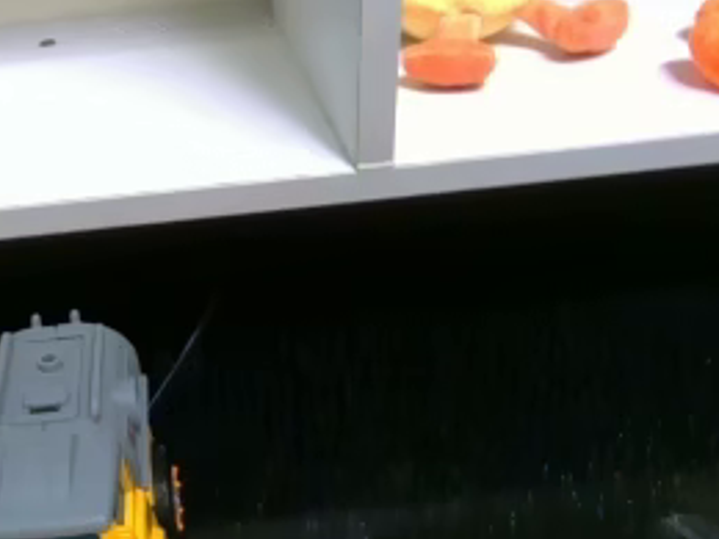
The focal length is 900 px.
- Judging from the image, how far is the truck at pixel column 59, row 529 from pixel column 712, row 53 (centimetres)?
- 27.4 cm.
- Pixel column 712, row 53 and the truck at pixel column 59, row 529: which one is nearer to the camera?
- The truck at pixel column 59, row 529.
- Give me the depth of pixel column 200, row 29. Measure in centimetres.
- 43.2 cm.
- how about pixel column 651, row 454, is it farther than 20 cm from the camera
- Yes.
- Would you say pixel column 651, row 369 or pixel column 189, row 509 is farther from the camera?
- Pixel column 651, row 369.
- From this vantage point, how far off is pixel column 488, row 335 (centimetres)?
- 39.9 cm.
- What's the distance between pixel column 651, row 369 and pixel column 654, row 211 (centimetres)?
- 13.4 cm.
